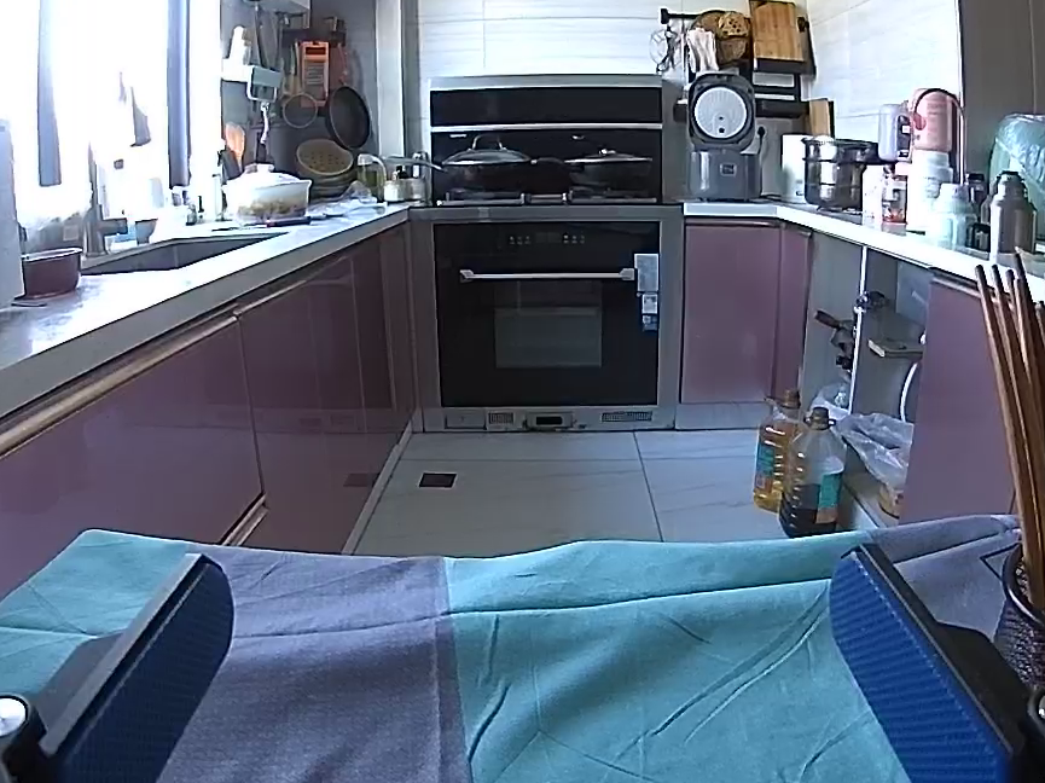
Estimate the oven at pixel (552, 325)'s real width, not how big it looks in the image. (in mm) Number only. 804
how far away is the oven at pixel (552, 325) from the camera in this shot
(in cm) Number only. 246.0
